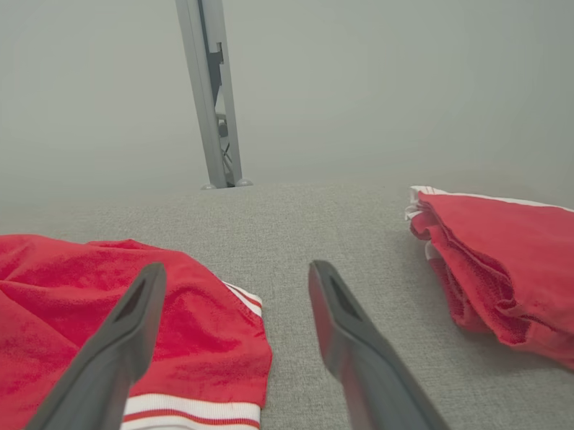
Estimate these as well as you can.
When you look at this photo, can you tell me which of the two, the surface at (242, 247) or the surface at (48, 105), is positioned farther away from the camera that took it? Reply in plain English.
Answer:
For the surface at (242, 247) versus the surface at (48, 105), the deeper object is the surface at (48, 105).
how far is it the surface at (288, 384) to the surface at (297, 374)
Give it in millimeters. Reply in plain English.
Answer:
The distance from the surface at (288, 384) to the surface at (297, 374) is 9mm.
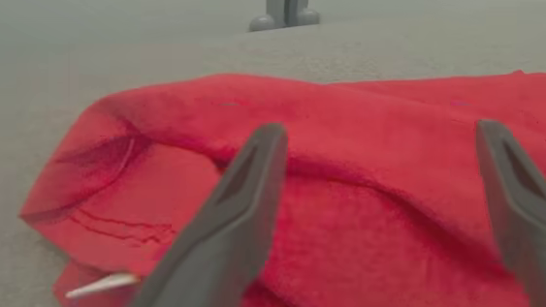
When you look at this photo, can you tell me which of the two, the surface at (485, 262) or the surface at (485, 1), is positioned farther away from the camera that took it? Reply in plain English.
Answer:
For the surface at (485, 262) versus the surface at (485, 1), the deeper object is the surface at (485, 1).
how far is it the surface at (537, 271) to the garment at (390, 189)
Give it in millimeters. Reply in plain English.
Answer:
The distance from the surface at (537, 271) to the garment at (390, 189) is 115mm.
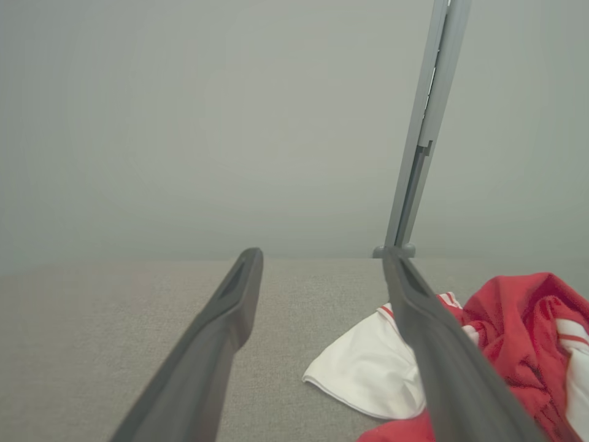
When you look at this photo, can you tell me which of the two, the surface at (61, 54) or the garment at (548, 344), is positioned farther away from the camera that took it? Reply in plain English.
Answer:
For the surface at (61, 54) versus the garment at (548, 344), the deeper object is the surface at (61, 54).
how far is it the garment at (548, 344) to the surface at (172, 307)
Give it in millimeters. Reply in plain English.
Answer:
The distance from the garment at (548, 344) to the surface at (172, 307) is 335mm.
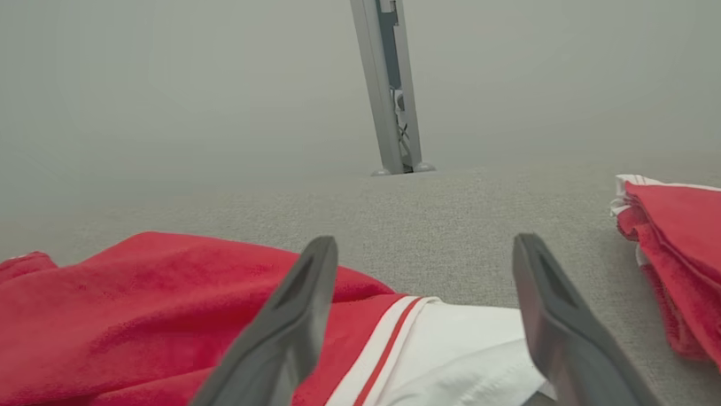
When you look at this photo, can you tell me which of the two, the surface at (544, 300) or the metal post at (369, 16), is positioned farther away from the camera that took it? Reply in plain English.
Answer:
For the surface at (544, 300) versus the metal post at (369, 16), the deeper object is the metal post at (369, 16).
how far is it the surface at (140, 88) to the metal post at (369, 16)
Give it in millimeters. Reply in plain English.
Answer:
The distance from the surface at (140, 88) to the metal post at (369, 16) is 390mm.
